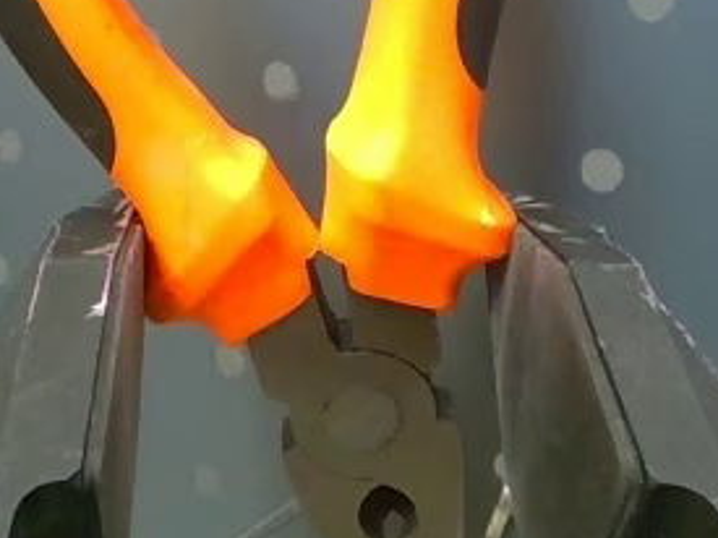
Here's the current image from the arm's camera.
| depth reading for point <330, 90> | 157 mm. |
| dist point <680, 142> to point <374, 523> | 64 mm. |
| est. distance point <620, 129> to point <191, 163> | 66 mm. |
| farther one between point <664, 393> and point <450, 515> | Point <450, 515>. |
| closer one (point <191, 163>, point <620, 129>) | Point <191, 163>. |
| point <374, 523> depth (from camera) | 132 mm. |
